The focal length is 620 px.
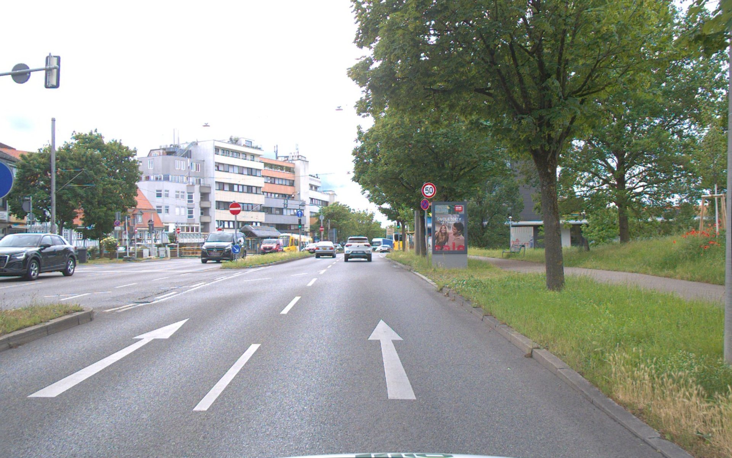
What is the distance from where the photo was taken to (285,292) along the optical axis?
15.4 meters

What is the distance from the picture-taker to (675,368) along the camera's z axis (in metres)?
5.70

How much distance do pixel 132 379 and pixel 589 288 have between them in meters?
8.10

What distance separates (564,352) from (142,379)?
15.2 feet

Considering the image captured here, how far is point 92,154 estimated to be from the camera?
53.1 metres

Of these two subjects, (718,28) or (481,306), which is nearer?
(718,28)

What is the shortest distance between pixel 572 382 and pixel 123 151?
2297 inches

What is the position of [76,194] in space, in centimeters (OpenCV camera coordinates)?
(-2398, -241, 5000)

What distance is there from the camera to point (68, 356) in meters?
7.35

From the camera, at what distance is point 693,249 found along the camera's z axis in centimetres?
1756

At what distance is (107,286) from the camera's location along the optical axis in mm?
17342

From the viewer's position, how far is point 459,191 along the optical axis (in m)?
26.7

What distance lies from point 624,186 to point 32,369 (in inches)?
1090

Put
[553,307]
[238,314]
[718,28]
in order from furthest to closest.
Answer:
[238,314], [553,307], [718,28]

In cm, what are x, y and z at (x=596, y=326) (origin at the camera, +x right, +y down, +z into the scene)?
(279, 120, 766)

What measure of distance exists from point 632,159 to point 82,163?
145 ft

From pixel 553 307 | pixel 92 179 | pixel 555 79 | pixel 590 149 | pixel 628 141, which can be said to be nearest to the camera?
pixel 553 307

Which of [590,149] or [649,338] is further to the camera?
[590,149]

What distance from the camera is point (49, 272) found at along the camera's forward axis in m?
20.6

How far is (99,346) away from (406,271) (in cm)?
1697

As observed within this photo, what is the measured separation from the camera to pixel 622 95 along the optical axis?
39.1 feet

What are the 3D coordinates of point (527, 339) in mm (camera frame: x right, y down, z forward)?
(2012, 1404, 7950)

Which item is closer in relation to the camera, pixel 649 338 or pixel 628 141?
pixel 649 338
